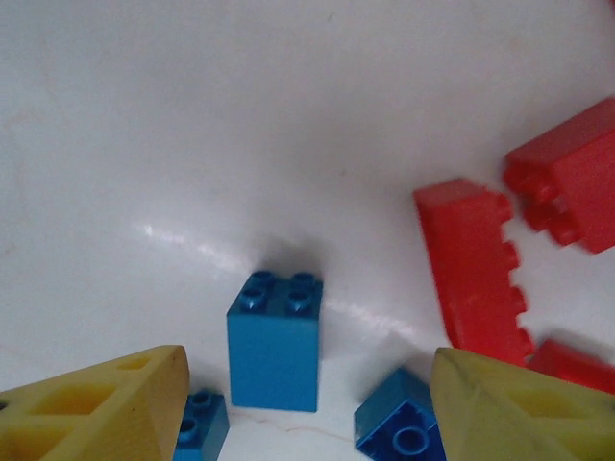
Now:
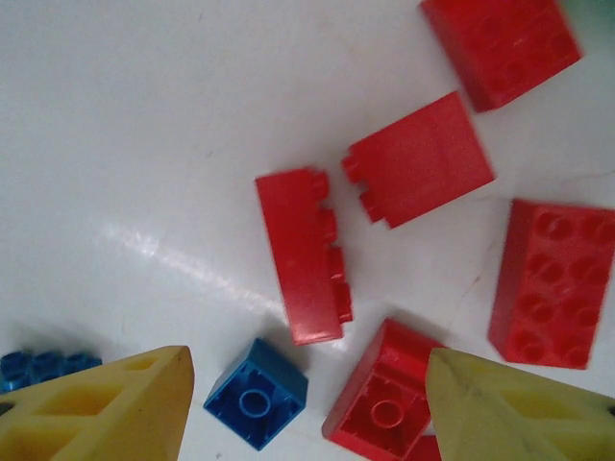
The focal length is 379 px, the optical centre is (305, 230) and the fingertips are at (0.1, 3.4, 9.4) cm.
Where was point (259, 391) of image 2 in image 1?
[416, 428]
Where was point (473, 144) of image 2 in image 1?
out of view
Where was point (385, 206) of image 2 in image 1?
[585, 228]
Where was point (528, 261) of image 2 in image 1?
out of view
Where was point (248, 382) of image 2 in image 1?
[403, 419]
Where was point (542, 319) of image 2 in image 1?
out of view
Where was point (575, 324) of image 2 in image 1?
out of view
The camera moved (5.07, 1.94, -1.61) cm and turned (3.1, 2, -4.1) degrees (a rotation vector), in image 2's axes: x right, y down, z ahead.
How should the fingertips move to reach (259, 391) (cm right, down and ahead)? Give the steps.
Match in image 1: (416, 428)
Lens distortion: small
Corrected for the turn = (416, 428) rotated by (-3.1, -2, 4.1) degrees = (390, 460)
Shift in x = 390 - 259 = 131 px
Pixels from centre = 390 - 305 = 85 px
Depth = (focal length · move right - pixels from centre · move ahead) / shift = (379 · 5.07 - 85 · (-1.61)) / 131 = (1921.53 - (-136.85)) / 131 = 2058.38 / 131 = 15.7 cm
Right of the camera = (x - centre x) · depth / focal length = (259 - 305) · 15.7 / 379 = -1.9 cm
Down from the camera = (y - centre y) · depth / focal length = (391 - 230) · 15.7 / 379 = 6.7 cm
From the fingertips = (right, down, depth) - fingertips = (-1.9, 6.7, 15.7) - (0.1, 3.4, 9.4) = (-2.0, 3.3, 6.3) cm
Would the fingertips close on that exact spot? no
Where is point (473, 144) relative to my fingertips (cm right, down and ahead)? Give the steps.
Match in image 1: out of view, so can't triangulate
Depth by eye ≈ 12.0 cm
Right of the camera = (x - centre x) · depth / focal length = (473 - 305) · 12.0 / 379 = 5.3 cm
Down from the camera = (y - centre y) · depth / focal length = (144 - 230) · 12.0 / 379 = -2.7 cm
From the fingertips = (right, down, depth) - fingertips = (5.3, -2.7, 12.0) - (0.1, 3.4, 9.4) = (5.2, -6.1, 2.6) cm
Would the fingertips close on that exact spot? no
